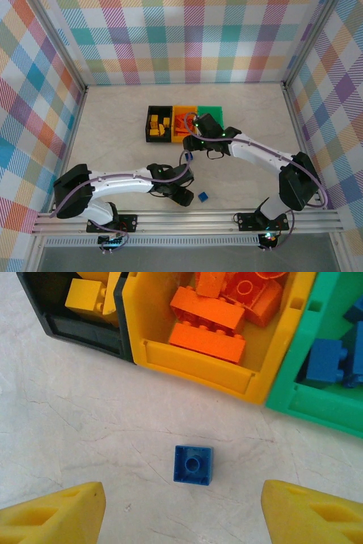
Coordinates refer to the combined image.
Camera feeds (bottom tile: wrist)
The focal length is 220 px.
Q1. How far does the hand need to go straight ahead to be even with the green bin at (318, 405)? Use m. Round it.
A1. 0.07

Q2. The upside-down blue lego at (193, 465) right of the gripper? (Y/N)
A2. Y

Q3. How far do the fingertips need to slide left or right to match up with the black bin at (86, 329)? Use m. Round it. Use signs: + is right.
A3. -0.09

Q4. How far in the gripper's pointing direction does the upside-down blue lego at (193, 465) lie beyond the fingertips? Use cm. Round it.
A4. 9

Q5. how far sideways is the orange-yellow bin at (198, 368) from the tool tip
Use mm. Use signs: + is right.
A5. +14

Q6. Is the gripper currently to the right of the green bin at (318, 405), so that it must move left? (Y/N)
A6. N

